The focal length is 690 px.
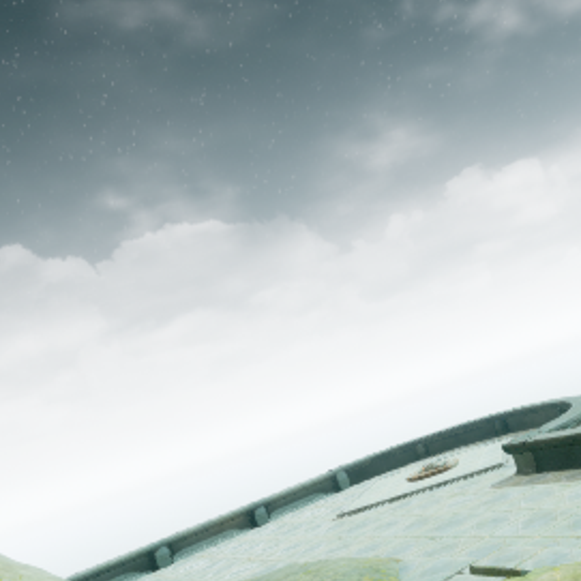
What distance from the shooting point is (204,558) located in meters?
24.6

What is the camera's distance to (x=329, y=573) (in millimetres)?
13310

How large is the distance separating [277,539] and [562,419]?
982 cm

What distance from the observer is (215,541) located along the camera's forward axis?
26861 mm

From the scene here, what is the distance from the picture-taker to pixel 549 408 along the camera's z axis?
83.8 ft

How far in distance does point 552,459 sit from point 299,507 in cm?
1322

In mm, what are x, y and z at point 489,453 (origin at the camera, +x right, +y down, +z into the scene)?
(7244, 5776, 23763)

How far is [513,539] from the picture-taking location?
12.8 meters

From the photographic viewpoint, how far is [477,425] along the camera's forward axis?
94.8 feet

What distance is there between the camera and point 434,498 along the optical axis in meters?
19.9

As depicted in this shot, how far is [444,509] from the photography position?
58.5 feet

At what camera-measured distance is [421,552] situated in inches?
570

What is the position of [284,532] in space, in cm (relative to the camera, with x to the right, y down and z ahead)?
(15, 796, 2379)

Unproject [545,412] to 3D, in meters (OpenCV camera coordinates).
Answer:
(10.25, 4.88, 26.04)
